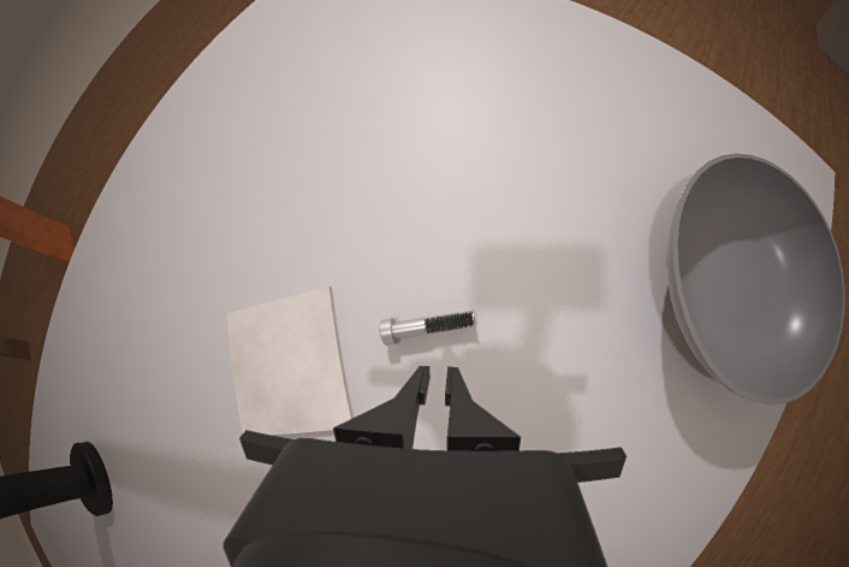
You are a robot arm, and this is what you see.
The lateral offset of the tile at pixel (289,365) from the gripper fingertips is 4.1 inches left.
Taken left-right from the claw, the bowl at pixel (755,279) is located 8.5 inches right.
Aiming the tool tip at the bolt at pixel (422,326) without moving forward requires 0.5 inches left and 0.3 inches up.
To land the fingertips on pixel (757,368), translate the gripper 7.9 inches right, 0.6 inches down and 0.2 inches forward.
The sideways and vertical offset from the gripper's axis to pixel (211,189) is 8.5 inches left and 3.9 inches up.
